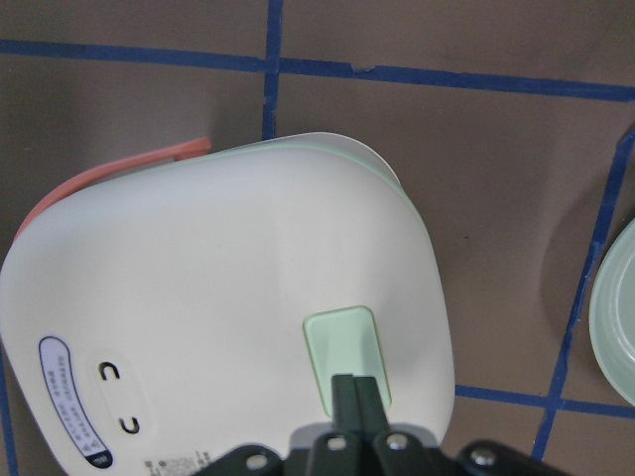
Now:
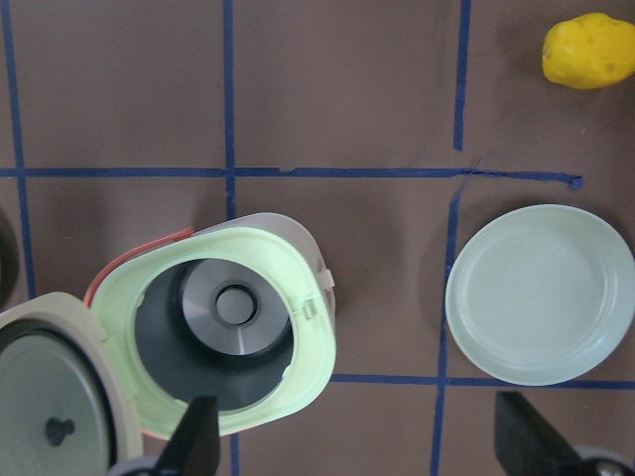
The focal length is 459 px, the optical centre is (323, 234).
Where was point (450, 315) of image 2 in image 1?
[594, 318]
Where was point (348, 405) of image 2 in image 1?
hidden
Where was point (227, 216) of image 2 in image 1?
[262, 134]
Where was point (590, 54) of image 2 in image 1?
out of view
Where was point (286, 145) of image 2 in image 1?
[366, 25]
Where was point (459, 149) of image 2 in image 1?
out of view
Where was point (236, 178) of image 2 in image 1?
[281, 76]
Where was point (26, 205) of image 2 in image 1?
out of view
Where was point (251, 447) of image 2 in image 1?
hidden
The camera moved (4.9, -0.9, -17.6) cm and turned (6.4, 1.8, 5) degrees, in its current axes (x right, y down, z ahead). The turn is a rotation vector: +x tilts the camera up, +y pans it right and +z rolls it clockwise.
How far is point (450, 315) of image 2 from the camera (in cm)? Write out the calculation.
Same point in image 1: (594, 318)
Lens distortion: small
Without the rotation = (594, 318) rotated by (-6.4, -1.8, -5) degrees = (590, 346)
Disparity in x = 590 − 450 = 140 px
Pixels from centre = 590 − 323 = 267 px
Depth = (focal length × move right − pixels from centre × move ahead) / disparity = (459 × 4.9 − 267 × (-17.6)) / 140 = (2249.1 − (-4699.2)) / 140 = 6948.3 / 140 = 49.6 cm
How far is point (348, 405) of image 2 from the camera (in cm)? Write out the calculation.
Same point in image 1: hidden, so can't triangulate
Depth by eye ≈ 54.5 cm
